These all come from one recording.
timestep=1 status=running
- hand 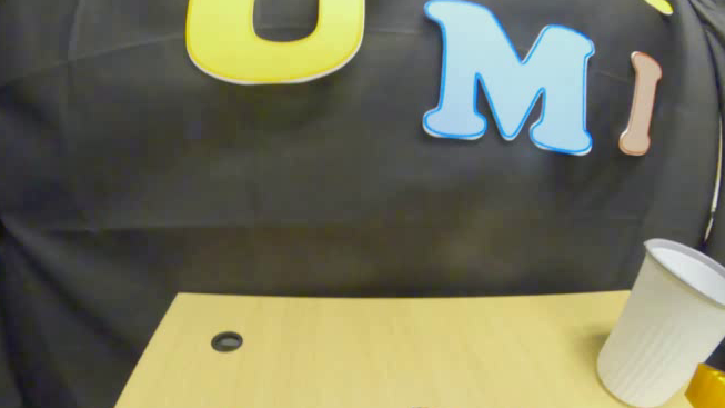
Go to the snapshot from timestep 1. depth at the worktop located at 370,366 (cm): 51.4
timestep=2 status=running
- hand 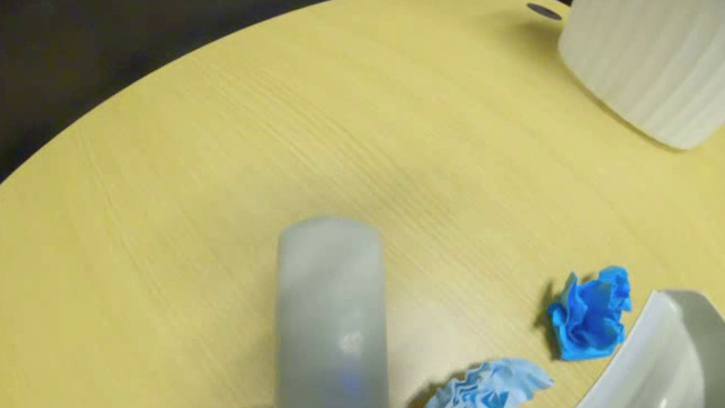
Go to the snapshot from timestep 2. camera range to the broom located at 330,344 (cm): 10.6
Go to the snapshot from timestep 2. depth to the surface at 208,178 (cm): 21.0
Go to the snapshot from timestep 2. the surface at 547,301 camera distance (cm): 17.5
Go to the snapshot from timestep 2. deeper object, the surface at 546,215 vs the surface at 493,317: surface at 546,215
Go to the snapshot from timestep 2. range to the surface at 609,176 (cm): 22.8
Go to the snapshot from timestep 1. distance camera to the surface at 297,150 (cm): 65.5
